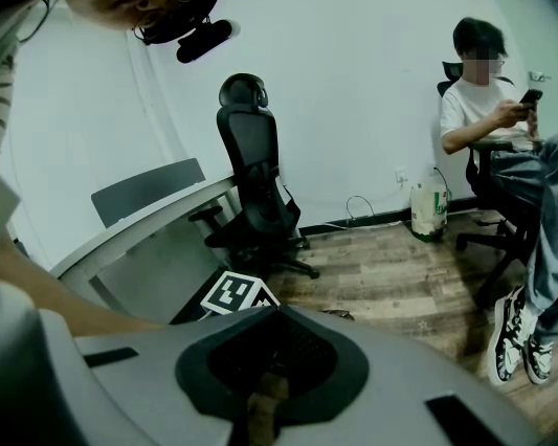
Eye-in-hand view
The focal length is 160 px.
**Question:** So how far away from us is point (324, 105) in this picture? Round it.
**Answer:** About 91 centimetres.

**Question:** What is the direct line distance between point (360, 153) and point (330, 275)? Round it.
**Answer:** About 85 centimetres.

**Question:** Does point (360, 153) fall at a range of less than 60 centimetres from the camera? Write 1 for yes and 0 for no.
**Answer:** 0

